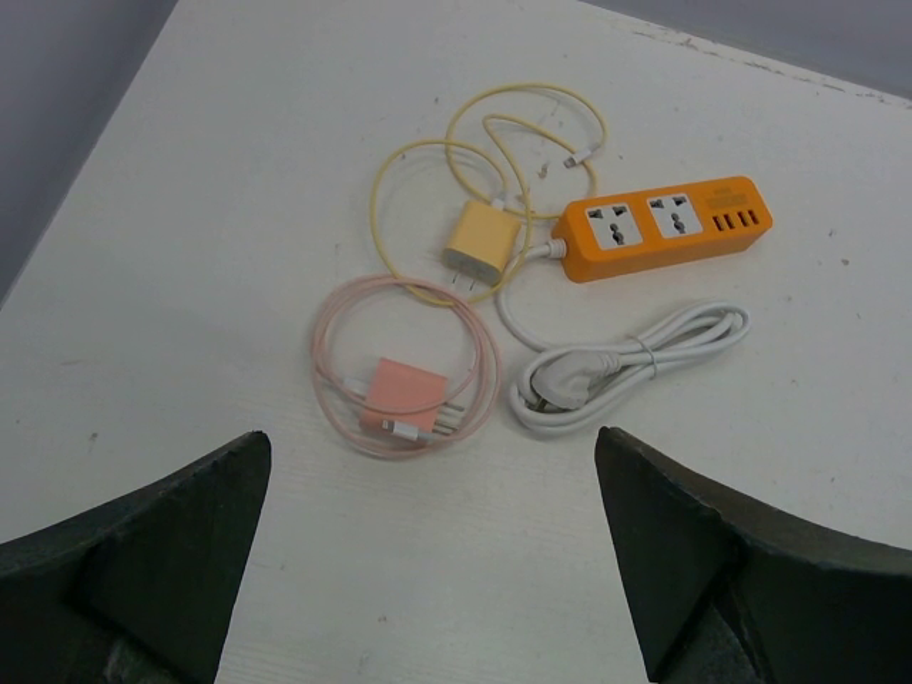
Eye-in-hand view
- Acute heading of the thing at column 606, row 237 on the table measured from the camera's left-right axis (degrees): 16°
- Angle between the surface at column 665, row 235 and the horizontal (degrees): 1°
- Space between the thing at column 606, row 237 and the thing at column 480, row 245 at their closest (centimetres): 2.8 cm
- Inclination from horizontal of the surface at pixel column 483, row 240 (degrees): 1°
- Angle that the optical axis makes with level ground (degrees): 67°
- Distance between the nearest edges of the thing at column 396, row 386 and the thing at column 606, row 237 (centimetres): 12.1 cm
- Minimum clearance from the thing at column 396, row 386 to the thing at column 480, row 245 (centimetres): 7.7 cm
